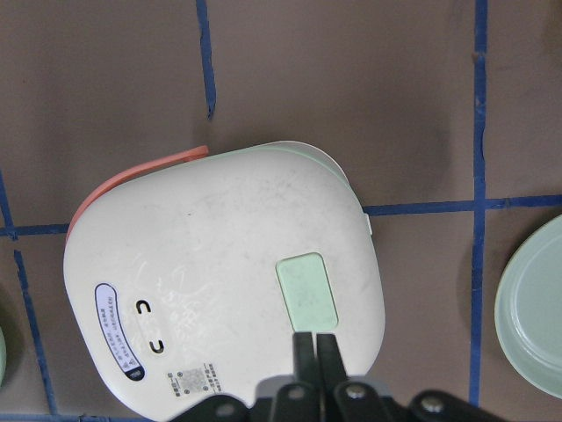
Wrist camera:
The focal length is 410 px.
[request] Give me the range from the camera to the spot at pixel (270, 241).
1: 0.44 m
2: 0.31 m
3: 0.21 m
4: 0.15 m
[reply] 3
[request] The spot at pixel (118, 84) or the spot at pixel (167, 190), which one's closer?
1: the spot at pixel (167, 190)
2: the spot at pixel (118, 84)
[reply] 1
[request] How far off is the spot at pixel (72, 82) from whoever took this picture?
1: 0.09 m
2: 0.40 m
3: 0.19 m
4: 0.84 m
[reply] 2
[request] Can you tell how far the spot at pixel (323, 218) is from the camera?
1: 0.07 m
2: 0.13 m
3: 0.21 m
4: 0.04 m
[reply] 3
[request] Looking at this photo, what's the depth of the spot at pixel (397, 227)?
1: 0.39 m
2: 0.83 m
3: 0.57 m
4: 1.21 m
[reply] 1
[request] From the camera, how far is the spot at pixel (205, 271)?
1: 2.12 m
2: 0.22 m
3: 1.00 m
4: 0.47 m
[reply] 2
